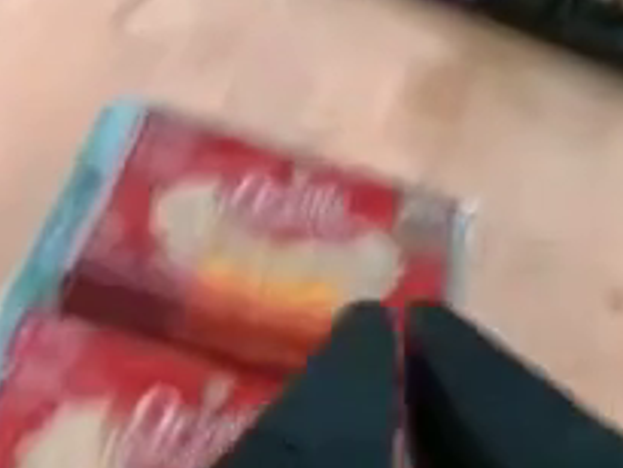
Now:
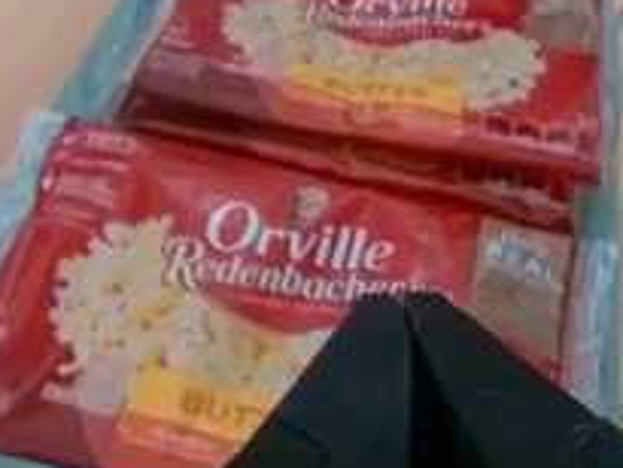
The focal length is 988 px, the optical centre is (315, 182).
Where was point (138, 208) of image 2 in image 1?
[81, 391]
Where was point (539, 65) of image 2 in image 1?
[400, 269]
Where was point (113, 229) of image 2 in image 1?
[62, 410]
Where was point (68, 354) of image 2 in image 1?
out of view
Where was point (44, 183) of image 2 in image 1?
[7, 367]
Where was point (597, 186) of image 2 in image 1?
hidden
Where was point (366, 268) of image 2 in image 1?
hidden
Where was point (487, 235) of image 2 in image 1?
hidden
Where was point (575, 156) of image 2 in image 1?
hidden
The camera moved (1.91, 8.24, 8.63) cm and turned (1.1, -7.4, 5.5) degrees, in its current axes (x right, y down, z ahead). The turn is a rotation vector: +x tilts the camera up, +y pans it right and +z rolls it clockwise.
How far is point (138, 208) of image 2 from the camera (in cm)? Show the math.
Same point in image 1: (81, 391)
Lens distortion: small
Corrected for the turn = (81, 391) rotated by (-1.1, 7.4, -5.5) degrees = (233, 422)
Disparity in y = 422 - 208 = 214 px
Pixels from centre = 422 - 182 = 240 px
Depth = (focal length * move down - pixels from centre * move ahead) / disparity = (988 * 8.24 - 240 * 8.63) / 214 = (8141.12 - 2071.2) / 214 = 6069.92 / 214 = 28.4 cm
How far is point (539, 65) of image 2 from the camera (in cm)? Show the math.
Same point in image 1: (400, 269)
Lens distortion: small
Corrected for the turn = (400, 269) rotated by (-1.1, 7.4, -5.5) degrees = (540, 275)
Disparity in y = 275 - 65 = 210 px
Pixels from centre = 275 - 182 = 93 px
Depth = (focal length * move down - pixels from centre * move ahead) / disparity = (988 * 8.24 - 93 * 8.63) / 210 = (8141.12 - 802.59) / 210 = 7338.53 / 210 = 34.9 cm
